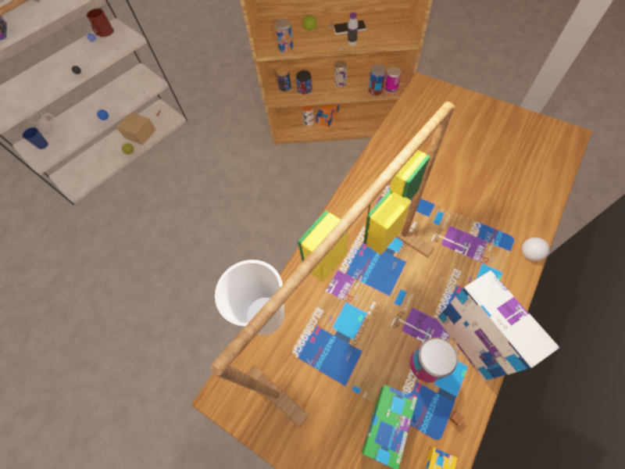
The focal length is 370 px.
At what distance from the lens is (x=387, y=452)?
668 millimetres

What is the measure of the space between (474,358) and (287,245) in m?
1.265

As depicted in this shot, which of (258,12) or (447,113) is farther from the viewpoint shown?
(258,12)

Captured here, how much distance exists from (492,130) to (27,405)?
2177 millimetres

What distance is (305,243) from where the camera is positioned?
484 millimetres

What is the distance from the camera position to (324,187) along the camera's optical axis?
2.077m

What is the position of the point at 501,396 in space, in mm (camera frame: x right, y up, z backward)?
(695, -598, -1348)

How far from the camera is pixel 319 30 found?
1783 millimetres

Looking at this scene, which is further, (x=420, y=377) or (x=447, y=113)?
(x=420, y=377)

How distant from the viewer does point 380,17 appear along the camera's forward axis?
1.802m

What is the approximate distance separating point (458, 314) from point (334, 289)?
0.291 meters

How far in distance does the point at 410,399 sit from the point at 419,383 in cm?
9.2

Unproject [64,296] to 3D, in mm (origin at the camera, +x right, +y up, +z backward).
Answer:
(-1267, -317, -1868)

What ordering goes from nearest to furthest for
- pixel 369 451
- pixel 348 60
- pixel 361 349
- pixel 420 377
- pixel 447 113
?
pixel 447 113, pixel 369 451, pixel 420 377, pixel 361 349, pixel 348 60

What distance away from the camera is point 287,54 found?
1719 millimetres

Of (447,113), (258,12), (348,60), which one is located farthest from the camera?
(348,60)

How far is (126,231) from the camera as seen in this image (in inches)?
79.65

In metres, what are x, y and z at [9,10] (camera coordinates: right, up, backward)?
(-1.294, 0.957, -1.563)

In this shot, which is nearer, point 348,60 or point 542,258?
point 542,258

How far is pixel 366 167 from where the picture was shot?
106.4 cm

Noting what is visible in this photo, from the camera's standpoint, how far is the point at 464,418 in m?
0.736

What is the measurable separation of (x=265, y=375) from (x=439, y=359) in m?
0.370

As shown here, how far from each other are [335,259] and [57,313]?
73.76 inches
